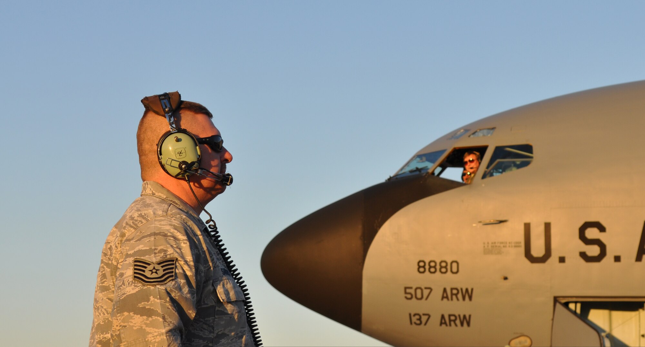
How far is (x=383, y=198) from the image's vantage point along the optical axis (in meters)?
8.84

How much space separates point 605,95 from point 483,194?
2.44 metres

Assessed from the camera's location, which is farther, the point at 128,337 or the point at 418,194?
the point at 418,194

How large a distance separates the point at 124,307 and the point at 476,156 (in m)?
6.70

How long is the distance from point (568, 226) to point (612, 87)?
2.67 metres

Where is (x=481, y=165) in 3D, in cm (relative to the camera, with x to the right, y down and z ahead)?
(211, -10, 884)

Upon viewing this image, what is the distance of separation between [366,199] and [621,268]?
10.6ft

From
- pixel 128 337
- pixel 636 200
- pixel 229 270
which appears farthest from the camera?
pixel 636 200

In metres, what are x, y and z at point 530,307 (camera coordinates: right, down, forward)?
(2.56, 1.65, 8.18)

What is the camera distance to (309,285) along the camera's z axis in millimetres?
8883

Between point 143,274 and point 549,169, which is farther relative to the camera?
point 549,169

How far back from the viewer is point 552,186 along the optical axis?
825 centimetres

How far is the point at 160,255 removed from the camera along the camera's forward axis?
3.38 meters

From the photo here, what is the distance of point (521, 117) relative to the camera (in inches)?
363

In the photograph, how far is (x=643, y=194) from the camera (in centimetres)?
802

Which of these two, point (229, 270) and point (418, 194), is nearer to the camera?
point (229, 270)

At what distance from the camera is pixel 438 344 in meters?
8.59

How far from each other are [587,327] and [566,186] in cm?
173

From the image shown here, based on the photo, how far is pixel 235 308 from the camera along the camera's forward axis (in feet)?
12.4

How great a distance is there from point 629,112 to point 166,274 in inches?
288

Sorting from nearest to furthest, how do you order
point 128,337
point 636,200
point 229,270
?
point 128,337 → point 229,270 → point 636,200

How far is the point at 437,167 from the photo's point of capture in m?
9.23

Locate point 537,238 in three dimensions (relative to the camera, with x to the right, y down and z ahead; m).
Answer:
(2.65, 0.80, 8.17)
